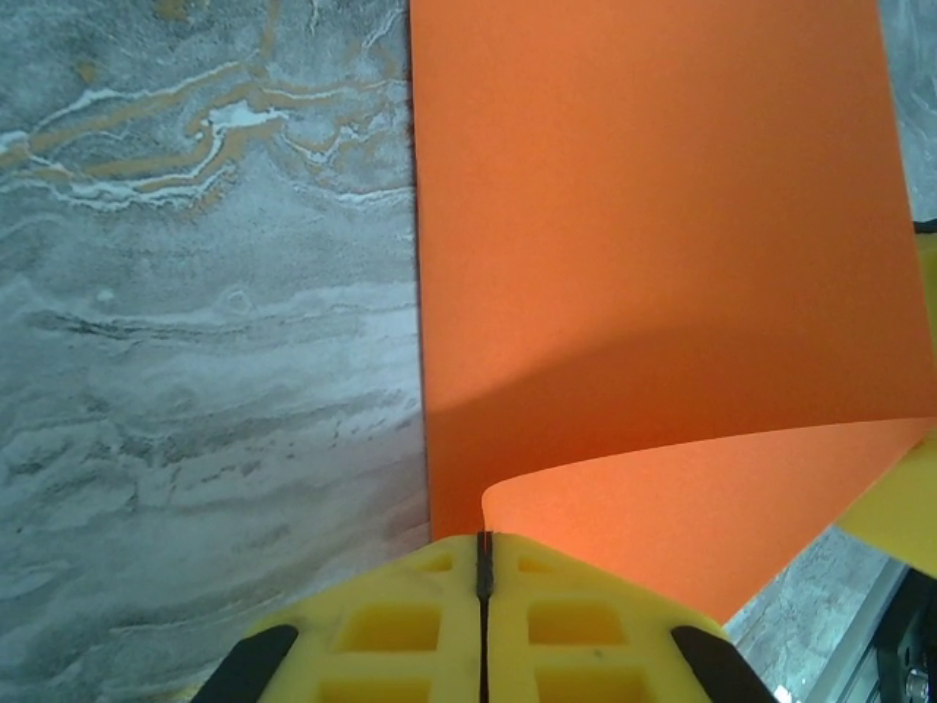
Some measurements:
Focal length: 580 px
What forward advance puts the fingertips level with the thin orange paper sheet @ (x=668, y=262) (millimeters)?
49 mm
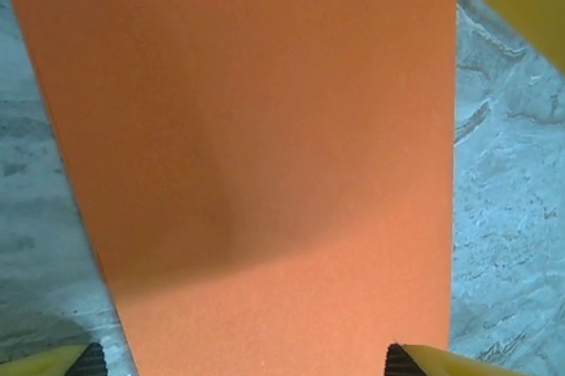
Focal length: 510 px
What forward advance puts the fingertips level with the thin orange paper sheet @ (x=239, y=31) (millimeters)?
21 mm
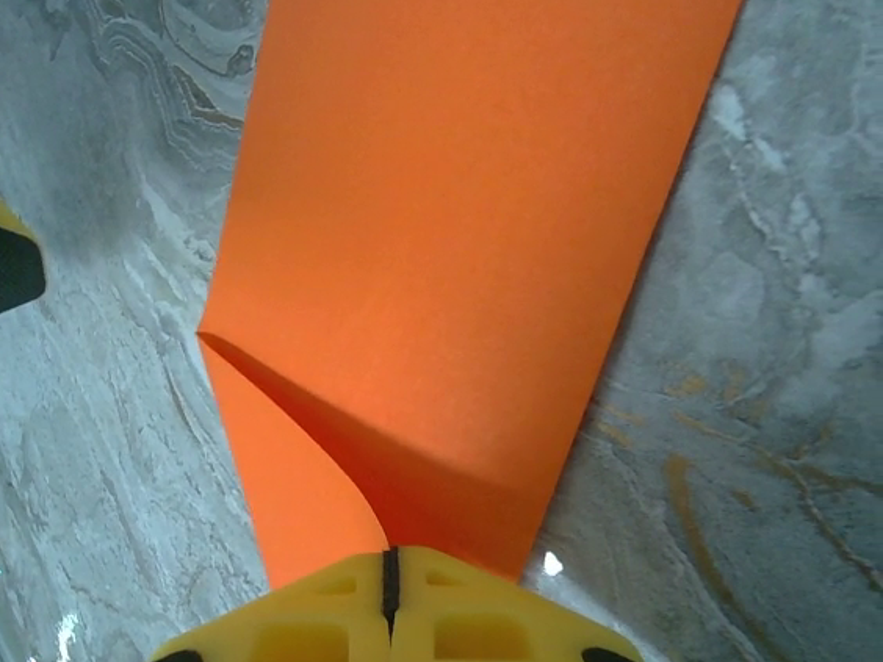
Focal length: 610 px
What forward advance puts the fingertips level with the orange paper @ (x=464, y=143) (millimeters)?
40 mm
